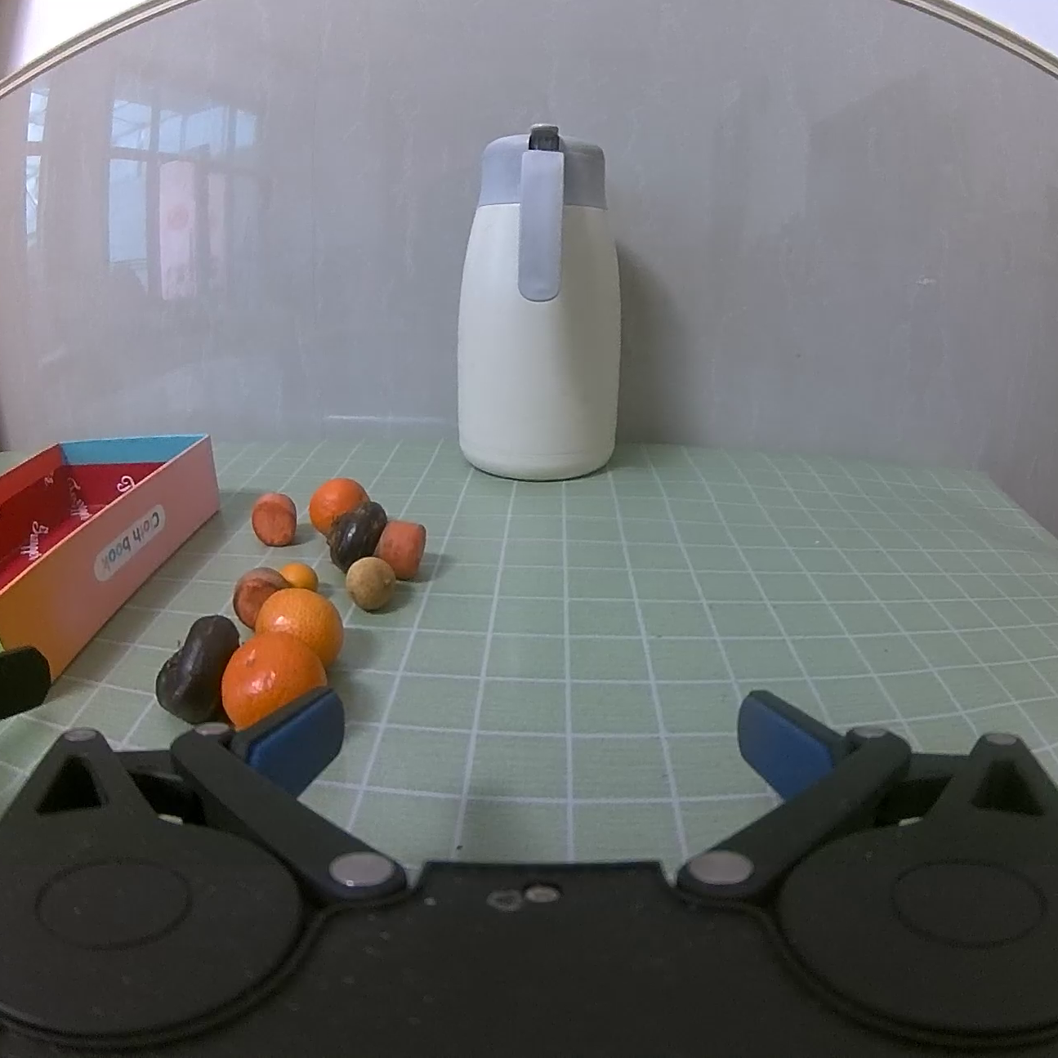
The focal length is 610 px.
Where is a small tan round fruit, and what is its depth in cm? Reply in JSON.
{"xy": [369, 580], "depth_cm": 29.1}
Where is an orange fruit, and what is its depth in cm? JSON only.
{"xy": [270, 668], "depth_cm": 20.1}
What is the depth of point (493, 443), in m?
0.457
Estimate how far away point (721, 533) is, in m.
0.390
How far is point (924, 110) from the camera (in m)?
0.397
